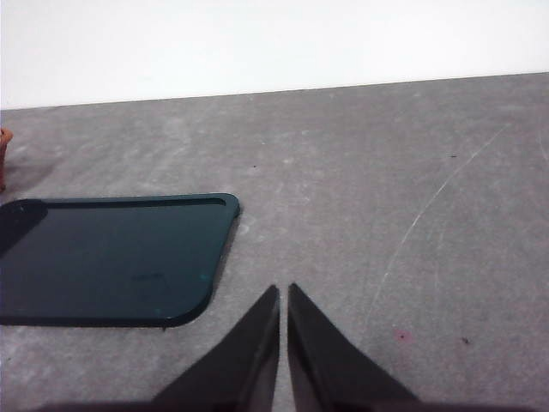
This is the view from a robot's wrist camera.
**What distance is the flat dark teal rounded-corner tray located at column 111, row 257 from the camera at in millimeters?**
Around 336 millimeters.

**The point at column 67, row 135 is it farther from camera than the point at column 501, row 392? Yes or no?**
yes

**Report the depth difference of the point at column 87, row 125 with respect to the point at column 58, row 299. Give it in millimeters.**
About 336 millimeters further away.

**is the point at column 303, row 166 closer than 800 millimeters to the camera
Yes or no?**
yes

